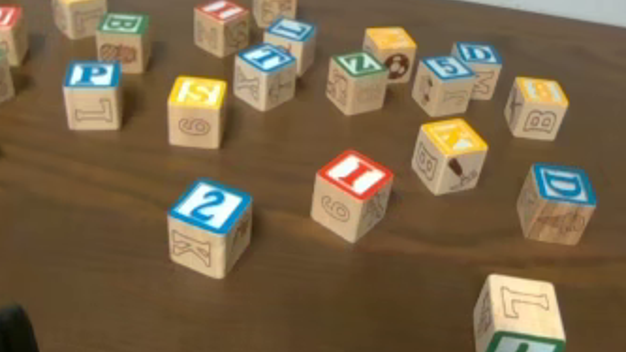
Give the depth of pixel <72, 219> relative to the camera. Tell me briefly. The camera is 12.3 inches from pixel <72, 219>.
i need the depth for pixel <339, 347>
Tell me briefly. Somewhere near 10.7 inches.
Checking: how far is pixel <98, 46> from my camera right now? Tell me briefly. Looks like 16.0 inches.
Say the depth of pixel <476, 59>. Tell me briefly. I'd estimate 16.6 inches.
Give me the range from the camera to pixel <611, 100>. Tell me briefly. I'd say 18.2 inches.
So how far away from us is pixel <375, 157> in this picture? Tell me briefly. It's about 14.8 inches away.
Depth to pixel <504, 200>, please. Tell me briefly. Somewhere near 14.1 inches.
